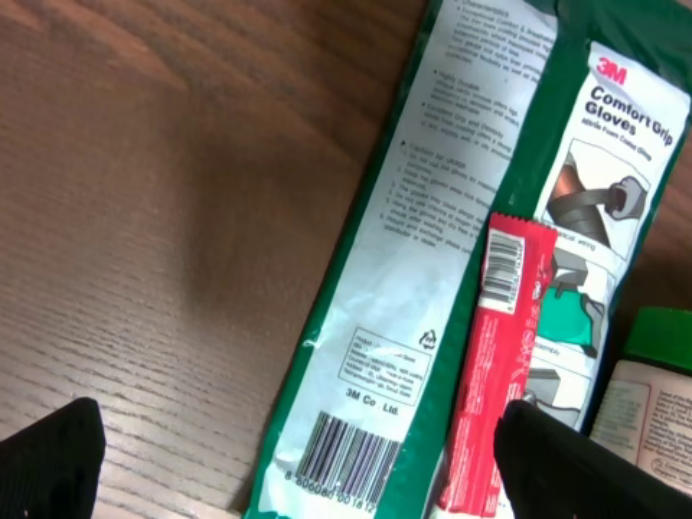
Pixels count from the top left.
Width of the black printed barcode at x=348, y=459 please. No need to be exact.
35mm
